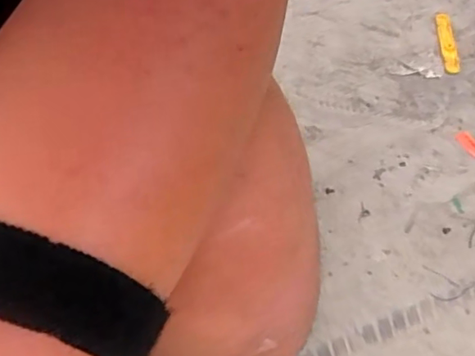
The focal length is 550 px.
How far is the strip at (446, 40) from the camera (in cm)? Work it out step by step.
Endpoints: (440, 12), (454, 74)
Actual size ≈ 11.8 cm
Apparent size = √((454 - 440)² + (74 - 12)²) = 64 px
Distance from the camera = focal length × actual size / apparent size = 550 × 11.8 / 64 = 101.4 cm
